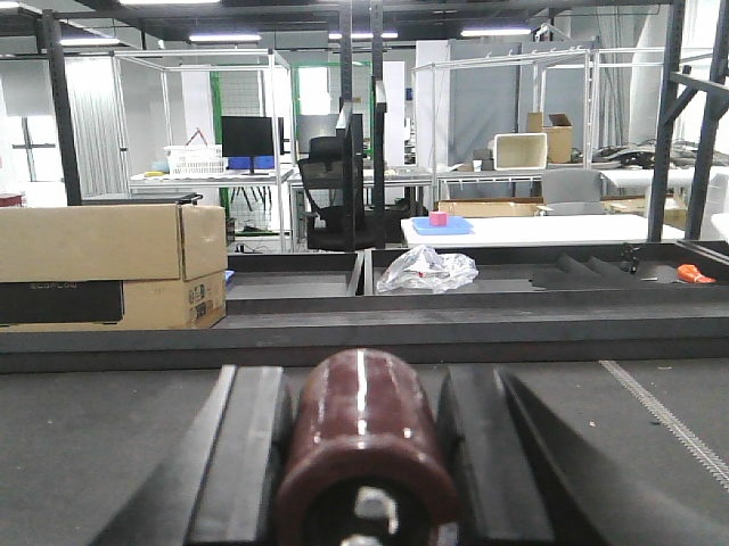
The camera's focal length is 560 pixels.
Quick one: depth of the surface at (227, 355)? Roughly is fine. 39 inches
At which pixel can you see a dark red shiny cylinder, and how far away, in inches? (365, 437), 3 inches
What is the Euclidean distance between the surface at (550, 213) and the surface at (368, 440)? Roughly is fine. 129 inches
